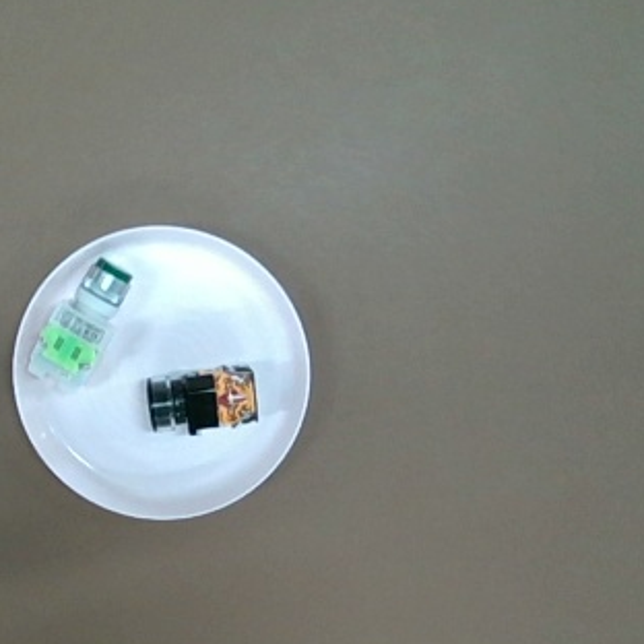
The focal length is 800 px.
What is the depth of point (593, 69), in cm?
47.9
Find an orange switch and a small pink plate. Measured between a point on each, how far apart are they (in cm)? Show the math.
Orange switch: pixel (205, 399), depth ≈ 49.0 cm
Small pink plate: pixel (168, 479), depth ≈ 52.5 cm
Offset across the image ≈ 5.7 cm
Depth offset = 52.5 - 49.0 = 3.5 cm
Distance = sqrt(offset across the image^2 + depth offset^2) = sqrt(5.7^2 + 3.5^2) = 6.7 cm
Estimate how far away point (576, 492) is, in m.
0.54
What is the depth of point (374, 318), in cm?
50.9
